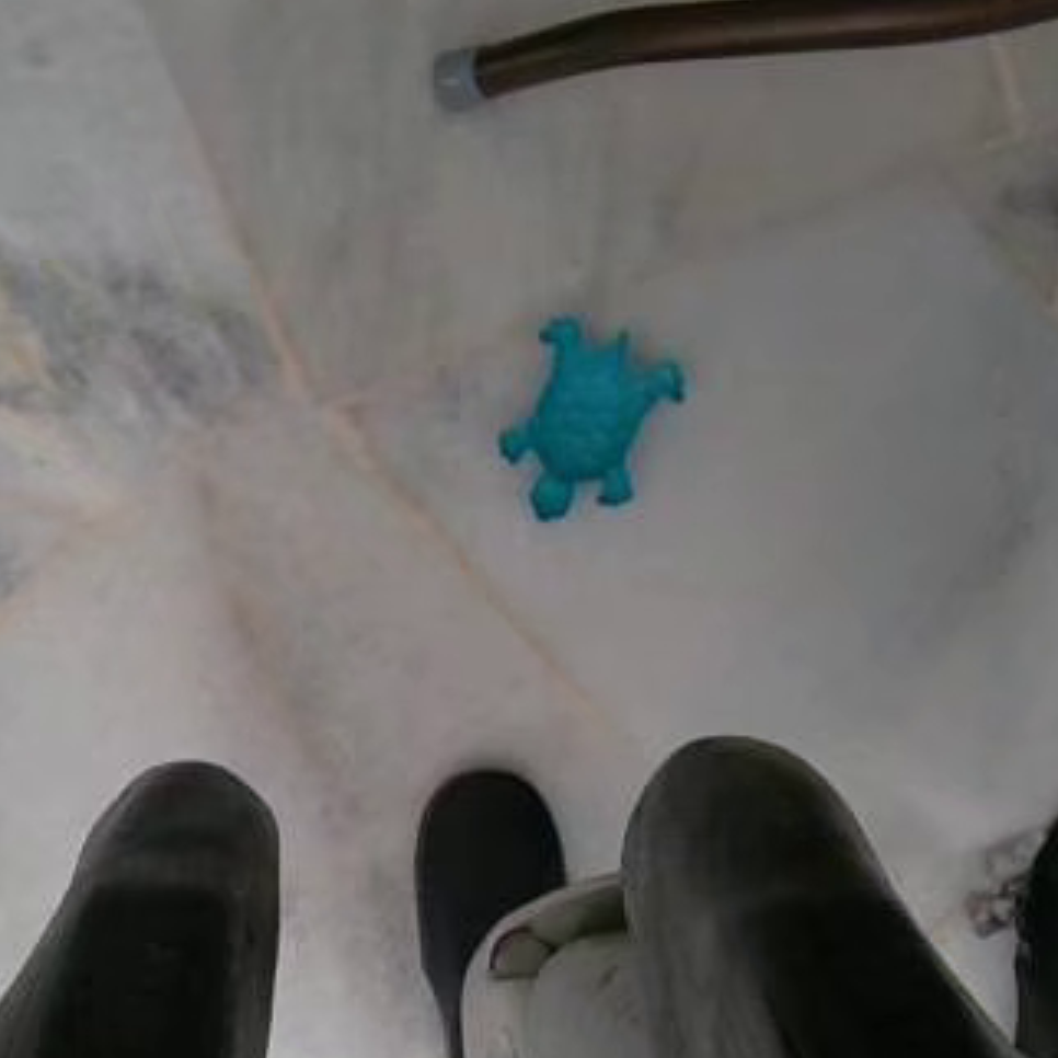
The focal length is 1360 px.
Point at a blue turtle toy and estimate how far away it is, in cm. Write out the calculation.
Location: (583, 412)
Opposite edges: (533, 513), (627, 336)
Size in the image = sqrt((627 - 533)^2 + (513 - 336)^2) = 200 px
Physical size ≈ 9.1 cm
Depth = focal length * physical size / size in the image = 1360 * 9.1 / 200 = 61.9 cm
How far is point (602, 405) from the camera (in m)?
0.62
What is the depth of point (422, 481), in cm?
62.8
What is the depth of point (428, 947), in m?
0.63
